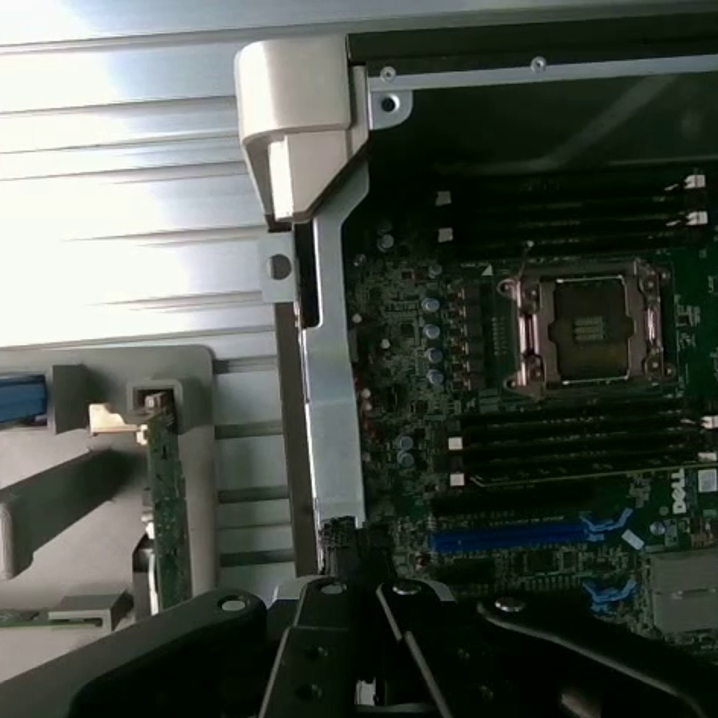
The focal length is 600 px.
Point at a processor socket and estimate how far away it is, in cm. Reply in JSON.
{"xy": [589, 318], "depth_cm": 34.4}
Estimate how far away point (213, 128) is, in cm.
35.7
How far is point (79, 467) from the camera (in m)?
0.32
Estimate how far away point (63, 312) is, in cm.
36.3
